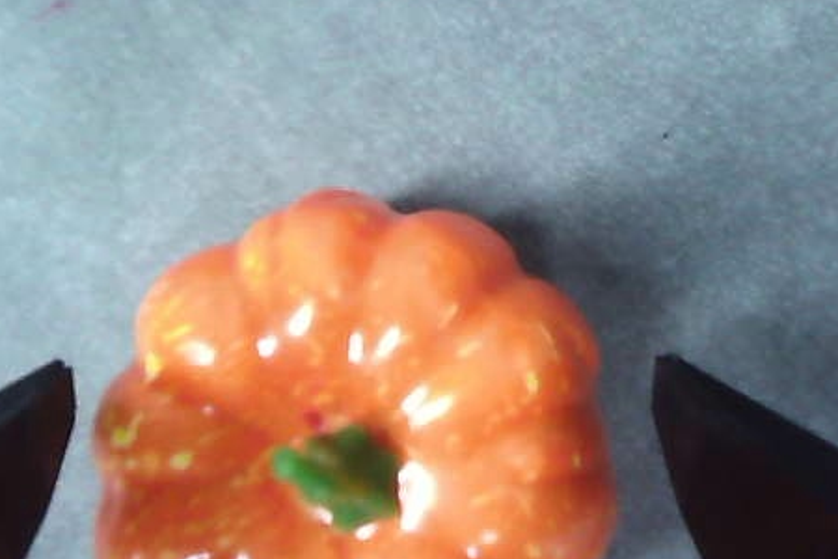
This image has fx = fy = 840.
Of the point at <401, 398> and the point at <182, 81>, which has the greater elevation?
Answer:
point at <401, 398>
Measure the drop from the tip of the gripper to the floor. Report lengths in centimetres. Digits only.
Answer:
4.3
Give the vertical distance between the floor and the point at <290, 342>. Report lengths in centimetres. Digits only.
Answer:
5.2
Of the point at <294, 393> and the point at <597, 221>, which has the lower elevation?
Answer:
point at <597, 221>
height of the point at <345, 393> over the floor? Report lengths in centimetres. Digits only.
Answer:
5.0
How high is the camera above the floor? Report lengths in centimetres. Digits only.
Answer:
16.8
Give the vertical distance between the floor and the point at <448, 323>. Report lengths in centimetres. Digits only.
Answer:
4.9
